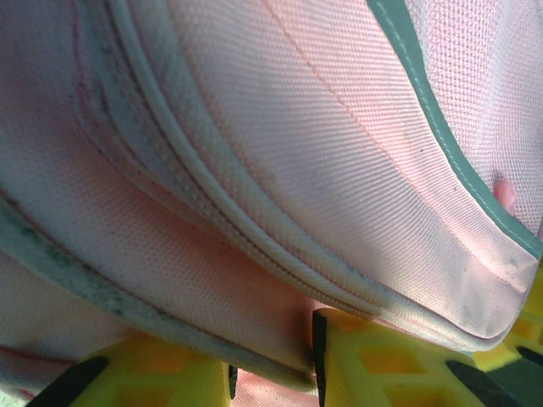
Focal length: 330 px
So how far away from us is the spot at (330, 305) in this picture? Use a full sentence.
The spot at (330, 305) lies at roughly 8.4 cm from the camera.
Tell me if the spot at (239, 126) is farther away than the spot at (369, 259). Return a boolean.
false
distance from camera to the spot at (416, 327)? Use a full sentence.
In camera coordinates, the spot at (416, 327) has a depth of 9.8 cm.
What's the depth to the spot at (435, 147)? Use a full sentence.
Looking through the camera, the spot at (435, 147) is about 10.1 cm away.
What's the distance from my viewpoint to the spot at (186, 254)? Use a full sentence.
Seen from the camera, the spot at (186, 254) lies at a depth of 6.9 cm.
